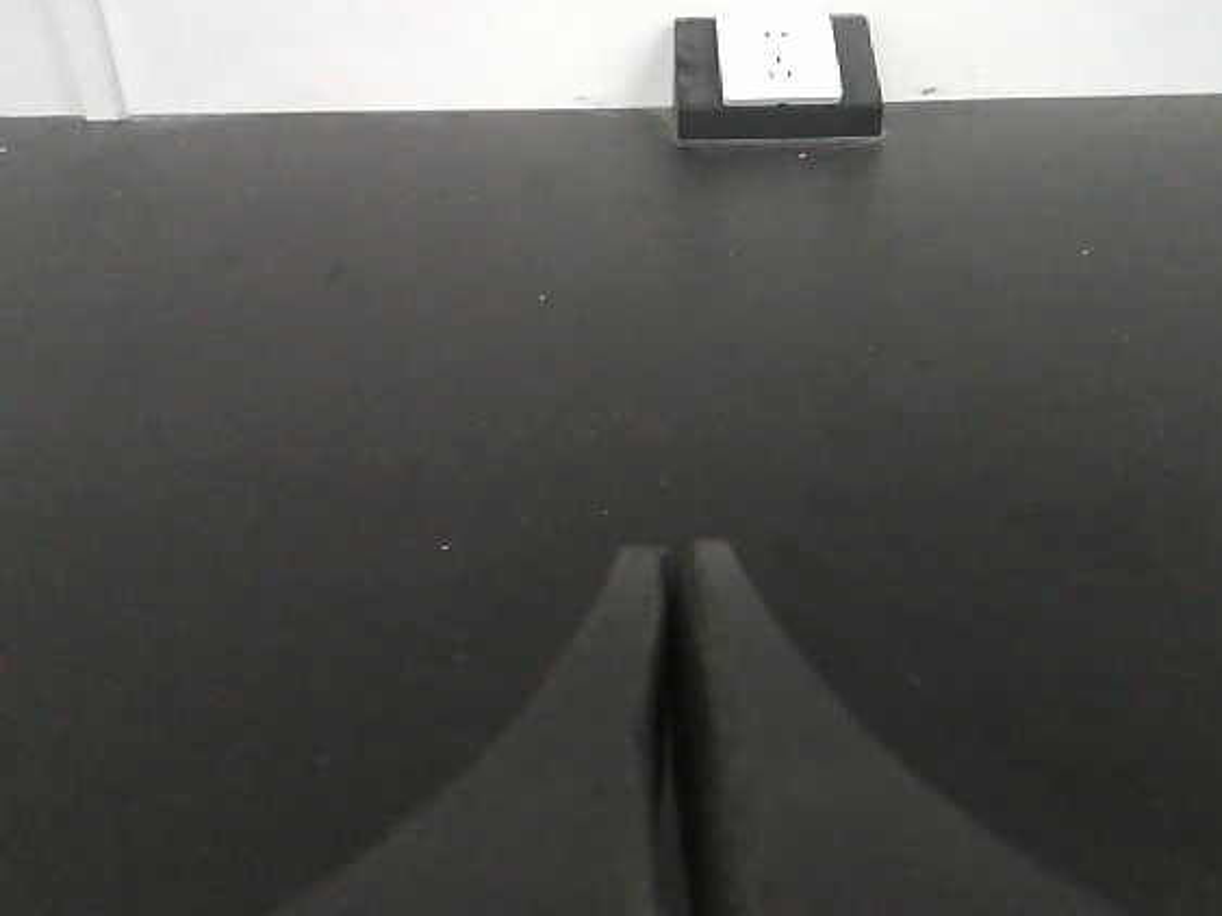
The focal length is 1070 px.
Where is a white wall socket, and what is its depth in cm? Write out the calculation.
Position in the image: (778, 59)
Opposite edges: (719, 59), (836, 59)
Apparent span = 836 − 719 = 117 px
Physical span ≈ 8.6 cm
Depth = focal length × physical span / apparent span = 1070 × 8.6 / 117 = 78.6 cm
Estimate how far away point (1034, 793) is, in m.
0.280
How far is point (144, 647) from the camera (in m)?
0.329
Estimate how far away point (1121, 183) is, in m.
0.682
